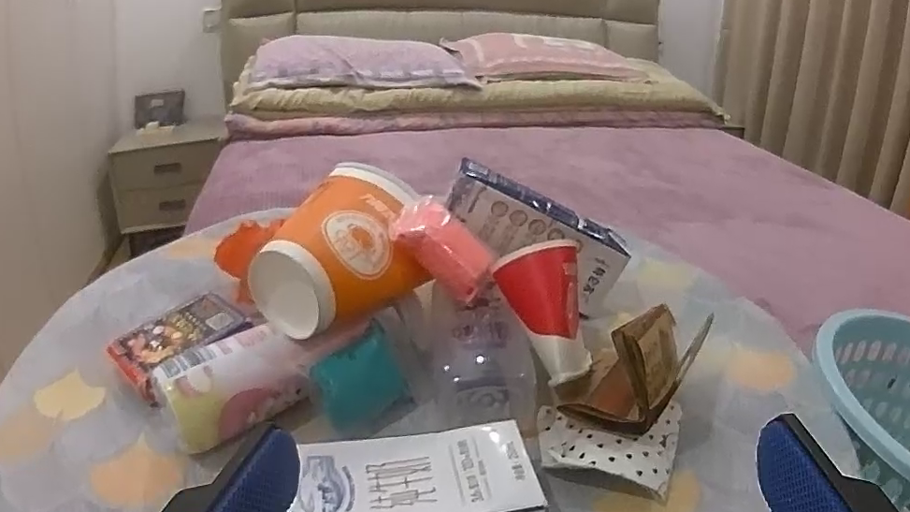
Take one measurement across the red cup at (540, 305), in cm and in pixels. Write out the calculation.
Physical size ≈ 7.6 cm
Edges: (532, 243), (551, 383)
Size in pixels = √((551 − 532)² + (383 − 243)²) = 141 px
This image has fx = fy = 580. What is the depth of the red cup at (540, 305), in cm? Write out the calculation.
Depth = focal length × physical size ÷ size in pixels = 580 × 7.6 ÷ 141 = 31.3 cm
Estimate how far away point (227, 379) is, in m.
0.263
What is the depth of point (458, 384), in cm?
28.8
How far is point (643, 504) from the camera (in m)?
0.273
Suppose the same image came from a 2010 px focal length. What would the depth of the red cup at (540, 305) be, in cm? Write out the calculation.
Depth = focal length × physical size ÷ size in pixels = 2010 × 7.6 ÷ 141 = 108.3 cm
